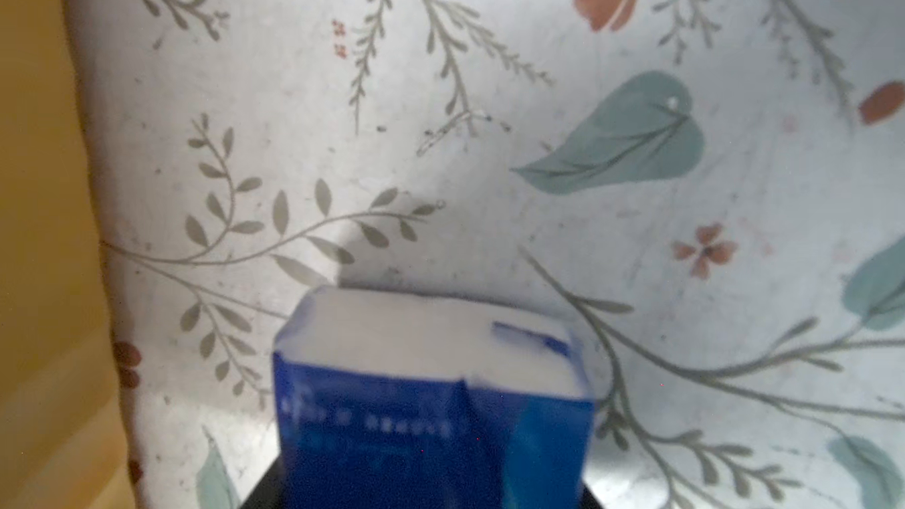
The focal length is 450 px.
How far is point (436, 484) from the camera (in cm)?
6.8
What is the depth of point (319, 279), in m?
0.097
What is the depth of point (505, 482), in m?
0.069
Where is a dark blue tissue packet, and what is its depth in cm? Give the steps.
Location: (429, 425)
Endpoints: (280, 451), (585, 451)
Size in the image = 585 - 280 = 305 px
Actual size ≈ 4.6 cm
Depth = focal length · actual size / size in the image = 450 · 4.6 / 305 = 6.8 cm
